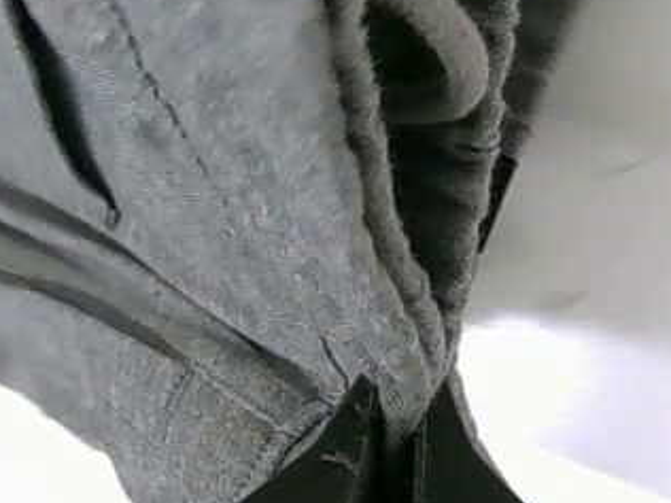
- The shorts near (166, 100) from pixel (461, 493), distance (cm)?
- 11 centimeters.
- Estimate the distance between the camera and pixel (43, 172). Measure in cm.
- 25 centimeters.
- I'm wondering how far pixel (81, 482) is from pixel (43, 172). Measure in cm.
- 12 centimeters.
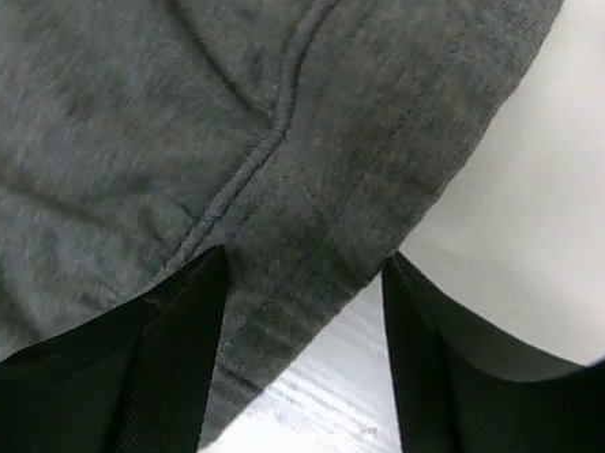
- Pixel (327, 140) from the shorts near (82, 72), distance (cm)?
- 7 centimeters.
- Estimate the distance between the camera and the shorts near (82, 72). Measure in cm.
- 15 centimeters.
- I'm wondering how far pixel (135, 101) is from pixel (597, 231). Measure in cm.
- 17 centimeters.
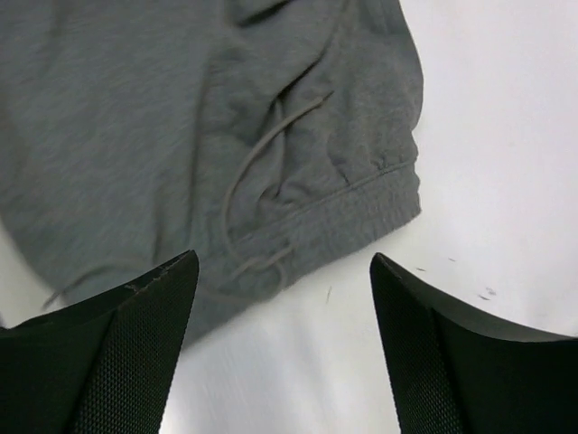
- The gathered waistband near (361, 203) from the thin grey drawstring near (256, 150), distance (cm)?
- 9 centimeters.
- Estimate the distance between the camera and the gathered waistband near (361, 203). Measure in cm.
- 29 centimeters.
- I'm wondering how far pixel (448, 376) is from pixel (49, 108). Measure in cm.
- 31 centimeters.
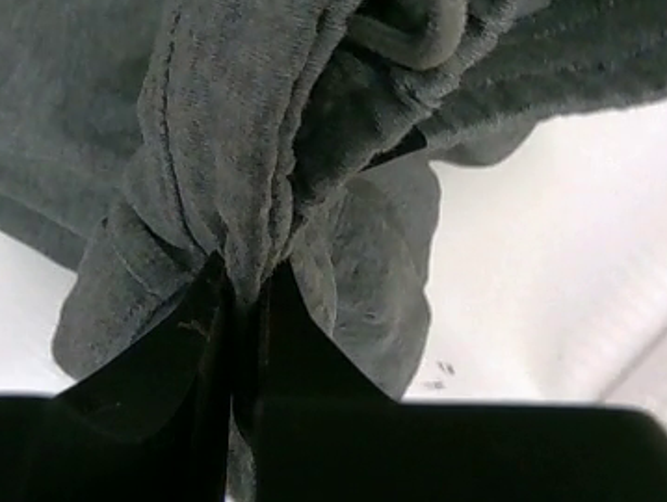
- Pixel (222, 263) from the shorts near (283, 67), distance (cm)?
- 4 centimeters.
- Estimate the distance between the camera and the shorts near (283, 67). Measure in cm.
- 11 centimeters.
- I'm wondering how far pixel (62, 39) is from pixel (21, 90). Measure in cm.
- 2 centimeters.
